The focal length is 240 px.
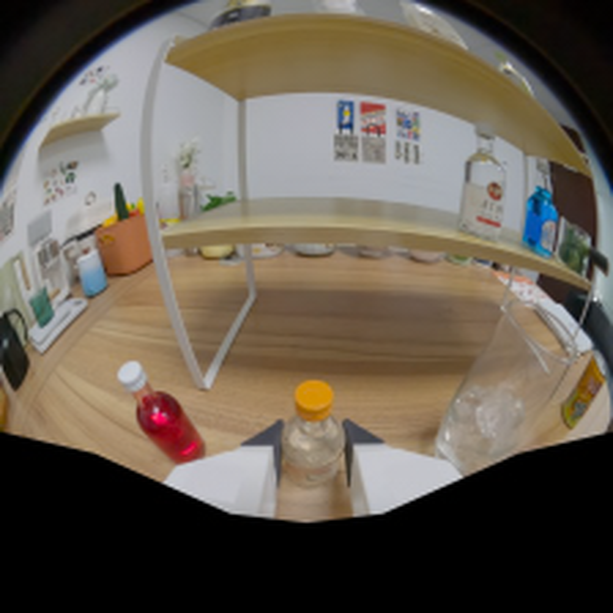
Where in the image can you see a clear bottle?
[483,192]

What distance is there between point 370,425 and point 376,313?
0.190 meters

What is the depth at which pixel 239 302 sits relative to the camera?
1.226 feet

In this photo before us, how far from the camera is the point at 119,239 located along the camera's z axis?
44.5 centimetres

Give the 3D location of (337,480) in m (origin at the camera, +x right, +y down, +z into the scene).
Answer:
(0.024, 0.129, 0.144)

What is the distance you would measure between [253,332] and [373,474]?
25.8 centimetres

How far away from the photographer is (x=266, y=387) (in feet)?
0.748

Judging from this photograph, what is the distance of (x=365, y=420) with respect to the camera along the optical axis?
0.632 ft

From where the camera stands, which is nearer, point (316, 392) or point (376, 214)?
point (316, 392)

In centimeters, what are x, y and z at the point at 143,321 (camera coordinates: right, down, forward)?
(-26.6, 2.2, 32.5)

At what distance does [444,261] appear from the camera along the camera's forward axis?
22.43 inches

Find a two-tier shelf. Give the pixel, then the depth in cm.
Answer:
(357, 225), 13.0 cm

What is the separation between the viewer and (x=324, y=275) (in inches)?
18.30

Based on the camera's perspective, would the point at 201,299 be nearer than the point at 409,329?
No

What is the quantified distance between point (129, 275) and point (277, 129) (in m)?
1.658

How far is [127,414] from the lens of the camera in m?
0.176

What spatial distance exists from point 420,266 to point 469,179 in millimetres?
424

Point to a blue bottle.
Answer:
[540,223]

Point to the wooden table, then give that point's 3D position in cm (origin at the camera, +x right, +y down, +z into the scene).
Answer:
[343,335], at (4.7, 3.5, 30.2)

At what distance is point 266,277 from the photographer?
0.457 meters

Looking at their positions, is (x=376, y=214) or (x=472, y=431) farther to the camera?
(x=376, y=214)
